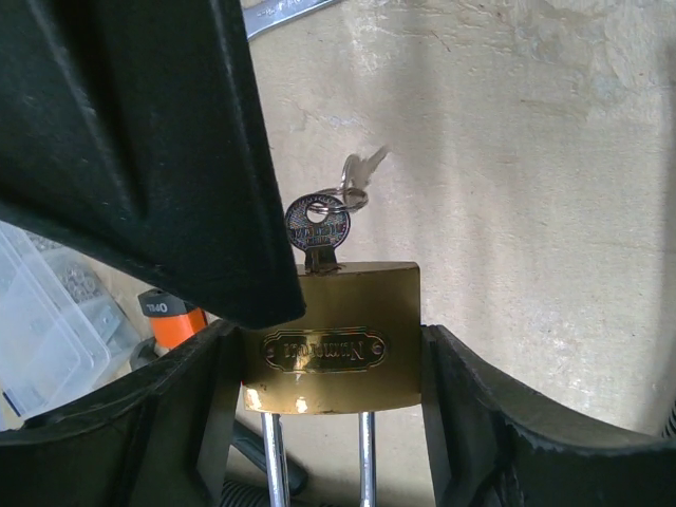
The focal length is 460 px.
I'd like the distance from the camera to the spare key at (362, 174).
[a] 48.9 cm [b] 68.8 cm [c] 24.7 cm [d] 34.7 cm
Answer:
[c] 24.7 cm
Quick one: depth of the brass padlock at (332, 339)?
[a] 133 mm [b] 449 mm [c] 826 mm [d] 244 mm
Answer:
[a] 133 mm
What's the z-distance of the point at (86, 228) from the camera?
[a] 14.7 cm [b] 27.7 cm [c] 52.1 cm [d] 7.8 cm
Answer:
[d] 7.8 cm
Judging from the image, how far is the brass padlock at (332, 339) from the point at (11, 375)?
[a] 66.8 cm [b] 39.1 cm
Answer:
[b] 39.1 cm
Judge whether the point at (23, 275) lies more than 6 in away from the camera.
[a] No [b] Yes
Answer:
[b] Yes
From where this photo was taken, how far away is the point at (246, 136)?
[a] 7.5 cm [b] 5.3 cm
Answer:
[a] 7.5 cm
